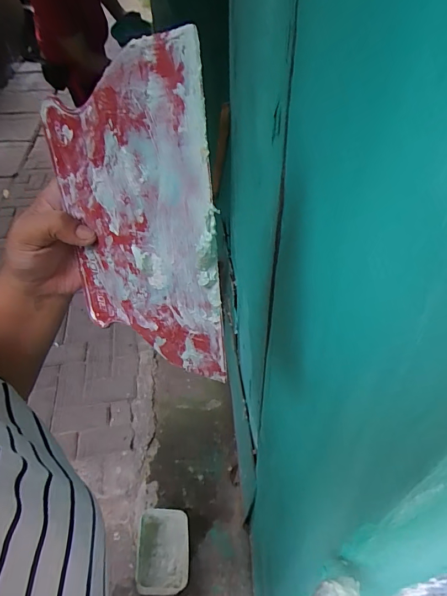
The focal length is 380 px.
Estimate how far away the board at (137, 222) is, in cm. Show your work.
Edges: (182, 26), (217, 382)
True span ≈ 25.8 cm
Span in the image = √((217 − 182)² + (382 − 26)²) = 358 px
Depth = focal length × true span / span in the image = 380 × 25.8 / 358 = 27.4 cm
